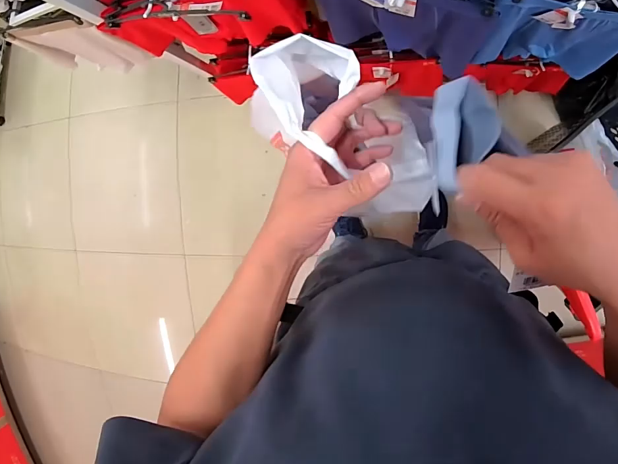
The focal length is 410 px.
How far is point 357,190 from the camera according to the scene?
0.962 ft

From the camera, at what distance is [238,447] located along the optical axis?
0.803 feet

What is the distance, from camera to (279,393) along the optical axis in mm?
291

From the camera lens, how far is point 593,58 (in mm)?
651

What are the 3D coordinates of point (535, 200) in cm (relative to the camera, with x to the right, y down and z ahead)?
(12.0, -1.5, 19.2)

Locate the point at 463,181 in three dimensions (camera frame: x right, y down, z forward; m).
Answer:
(0.094, -0.030, 0.233)

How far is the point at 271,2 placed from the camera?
0.600 m

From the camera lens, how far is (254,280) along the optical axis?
344mm

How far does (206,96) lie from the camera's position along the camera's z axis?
1453 millimetres

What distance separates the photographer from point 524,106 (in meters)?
1.206

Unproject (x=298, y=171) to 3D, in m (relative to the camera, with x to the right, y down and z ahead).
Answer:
(-0.008, -0.049, 0.326)

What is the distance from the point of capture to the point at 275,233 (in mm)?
335
